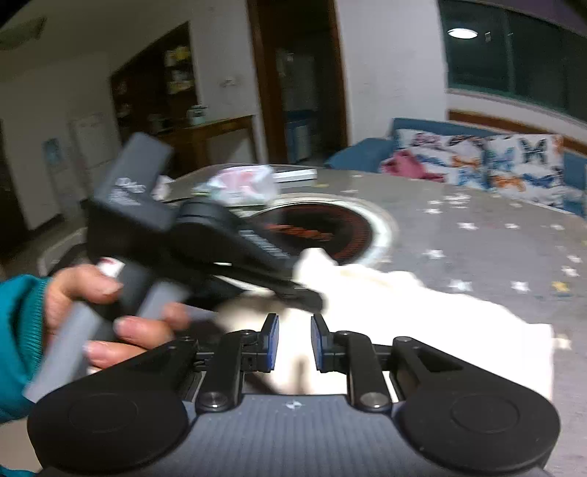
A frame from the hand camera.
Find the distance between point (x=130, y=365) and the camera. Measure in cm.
Estimated at 6.4 cm.
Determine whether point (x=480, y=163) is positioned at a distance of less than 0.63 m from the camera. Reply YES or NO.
NO
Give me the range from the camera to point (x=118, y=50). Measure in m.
Estimated at 2.651 m.
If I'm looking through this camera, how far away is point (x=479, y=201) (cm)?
I'd estimate 44.4 cm.
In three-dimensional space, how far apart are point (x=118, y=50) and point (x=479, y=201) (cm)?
They're about 489.3 cm apart.
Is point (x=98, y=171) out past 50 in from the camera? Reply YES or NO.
YES
